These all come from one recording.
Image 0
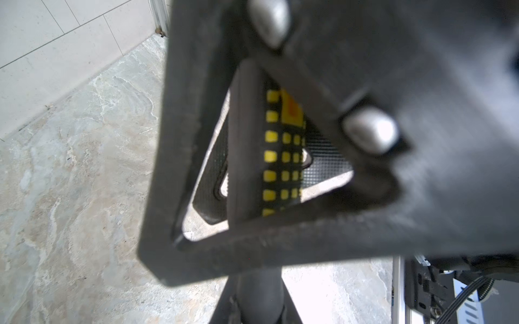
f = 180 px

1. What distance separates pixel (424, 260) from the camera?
30.7 centimetres
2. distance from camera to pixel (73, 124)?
36.4 centimetres
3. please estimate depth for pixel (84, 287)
25.0 centimetres
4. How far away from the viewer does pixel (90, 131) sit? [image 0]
36.1 centimetres
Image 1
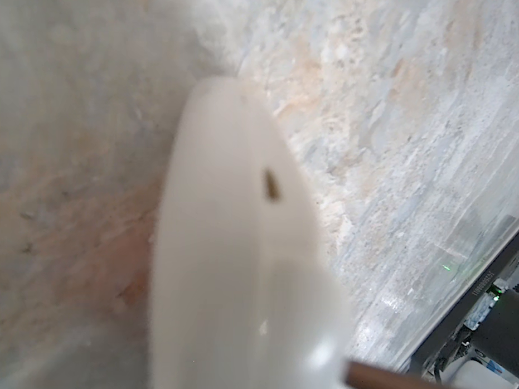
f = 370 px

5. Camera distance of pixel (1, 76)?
4.4 centimetres
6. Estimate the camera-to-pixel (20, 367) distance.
6.7 centimetres
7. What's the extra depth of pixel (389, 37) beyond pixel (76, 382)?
2.5 centimetres
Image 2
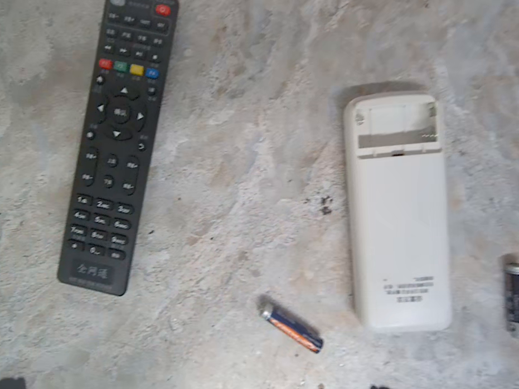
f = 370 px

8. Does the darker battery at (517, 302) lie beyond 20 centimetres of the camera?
yep
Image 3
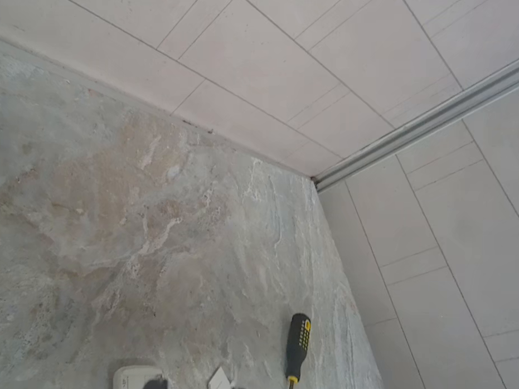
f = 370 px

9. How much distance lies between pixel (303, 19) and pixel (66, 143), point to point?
35.1 centimetres
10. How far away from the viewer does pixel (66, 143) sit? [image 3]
39.3 centimetres
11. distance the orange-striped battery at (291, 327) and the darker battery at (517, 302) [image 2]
13.8 centimetres
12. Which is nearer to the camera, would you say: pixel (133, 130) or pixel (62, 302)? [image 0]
pixel (62, 302)
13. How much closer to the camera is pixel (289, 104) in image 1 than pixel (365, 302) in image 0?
19.3 centimetres
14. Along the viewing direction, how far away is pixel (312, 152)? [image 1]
10.5 centimetres
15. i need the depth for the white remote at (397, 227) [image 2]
24.0 centimetres
